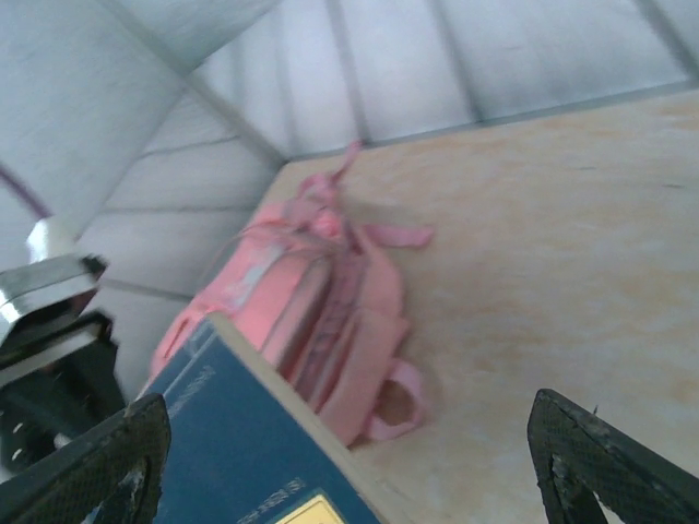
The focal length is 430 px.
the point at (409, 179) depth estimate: 56.4 cm
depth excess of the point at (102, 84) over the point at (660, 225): 44.3 cm
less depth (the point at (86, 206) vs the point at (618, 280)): the point at (618, 280)
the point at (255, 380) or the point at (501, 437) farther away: the point at (501, 437)
